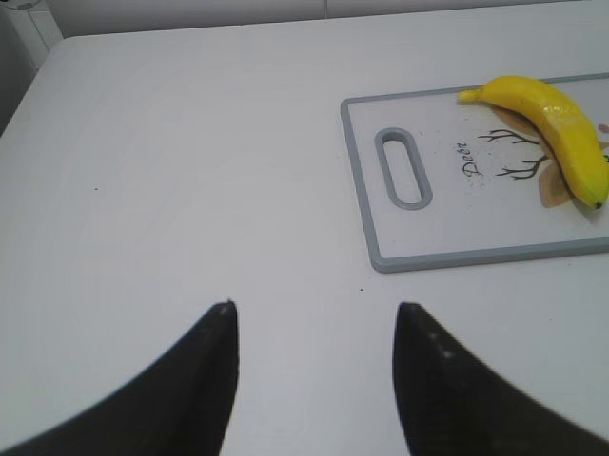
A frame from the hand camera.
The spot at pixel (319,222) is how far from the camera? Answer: 428 mm
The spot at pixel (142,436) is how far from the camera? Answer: 64 mm
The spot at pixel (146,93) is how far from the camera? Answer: 569 mm
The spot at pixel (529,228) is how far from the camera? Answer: 403 mm
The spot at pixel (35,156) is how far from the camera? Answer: 510 mm
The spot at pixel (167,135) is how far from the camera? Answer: 518 mm
